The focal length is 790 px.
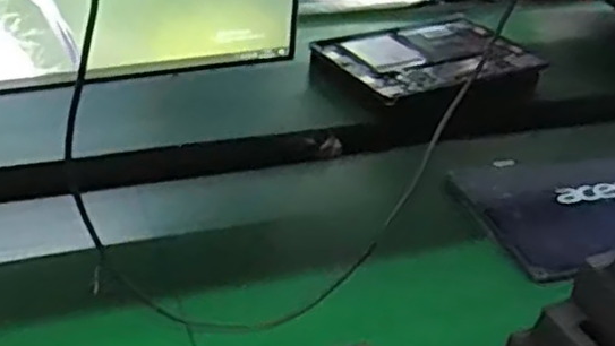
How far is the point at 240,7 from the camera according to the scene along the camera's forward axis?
0.684m

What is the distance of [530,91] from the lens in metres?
0.969

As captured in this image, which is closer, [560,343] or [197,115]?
[560,343]

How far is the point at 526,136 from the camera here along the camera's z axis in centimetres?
84.0

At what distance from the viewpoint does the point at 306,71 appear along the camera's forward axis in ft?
3.111

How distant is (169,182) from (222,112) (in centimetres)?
16.7

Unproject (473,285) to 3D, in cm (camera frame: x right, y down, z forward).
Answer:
(13.4, 9.1, 64.0)

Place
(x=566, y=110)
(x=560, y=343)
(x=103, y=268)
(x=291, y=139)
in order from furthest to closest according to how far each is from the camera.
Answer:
1. (x=566, y=110)
2. (x=291, y=139)
3. (x=103, y=268)
4. (x=560, y=343)

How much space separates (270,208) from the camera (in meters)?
0.728

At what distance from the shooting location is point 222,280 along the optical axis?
0.633m

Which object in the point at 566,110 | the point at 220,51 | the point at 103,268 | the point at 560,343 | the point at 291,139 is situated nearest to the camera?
the point at 560,343

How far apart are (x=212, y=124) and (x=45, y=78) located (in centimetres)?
23.9

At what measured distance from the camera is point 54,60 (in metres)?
0.657

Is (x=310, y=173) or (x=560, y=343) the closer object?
(x=560, y=343)

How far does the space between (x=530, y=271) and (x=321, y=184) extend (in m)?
0.213

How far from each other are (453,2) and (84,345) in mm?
768

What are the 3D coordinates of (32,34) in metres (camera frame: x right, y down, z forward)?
(-0.221, -0.111, 0.635)

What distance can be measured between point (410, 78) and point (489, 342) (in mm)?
385

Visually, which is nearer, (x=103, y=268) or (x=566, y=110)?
(x=103, y=268)

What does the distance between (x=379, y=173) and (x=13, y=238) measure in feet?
1.116

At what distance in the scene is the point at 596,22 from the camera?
4.023ft

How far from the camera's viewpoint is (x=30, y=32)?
0.633 metres

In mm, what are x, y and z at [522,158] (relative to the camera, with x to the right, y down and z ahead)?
(214, -14, 792)
